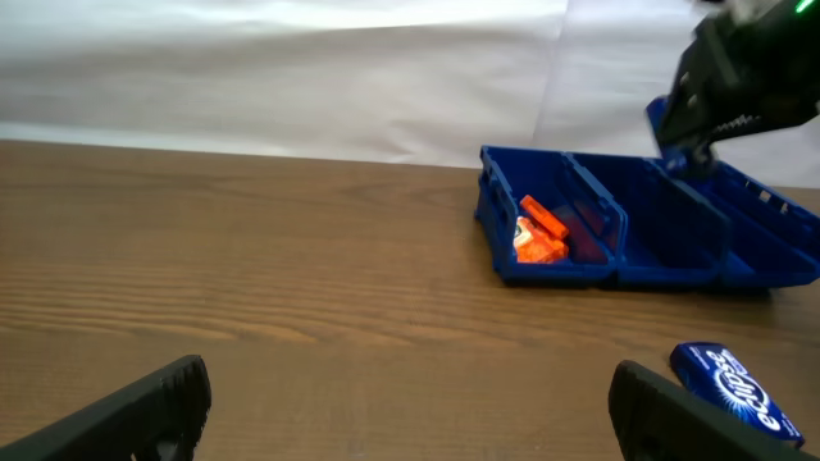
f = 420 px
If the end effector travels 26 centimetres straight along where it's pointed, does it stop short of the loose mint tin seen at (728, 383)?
no
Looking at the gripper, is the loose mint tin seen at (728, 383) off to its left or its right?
right
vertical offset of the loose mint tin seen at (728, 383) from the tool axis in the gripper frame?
down 14.2 centimetres
